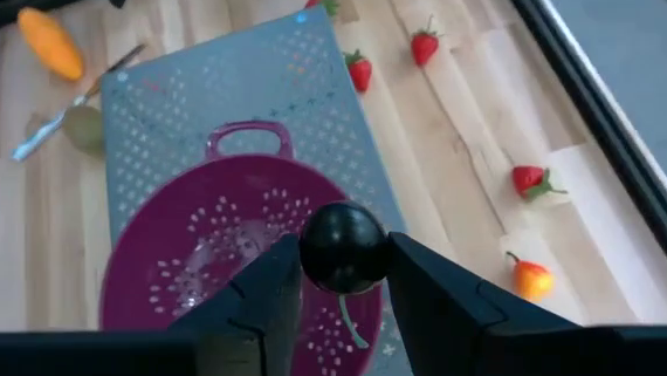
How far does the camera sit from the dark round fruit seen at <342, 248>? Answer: Roughly 9.9 centimeters.
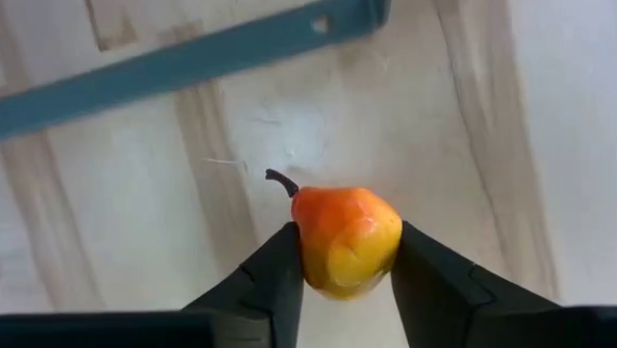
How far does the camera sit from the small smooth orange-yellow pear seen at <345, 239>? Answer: Roughly 9.1 centimeters.
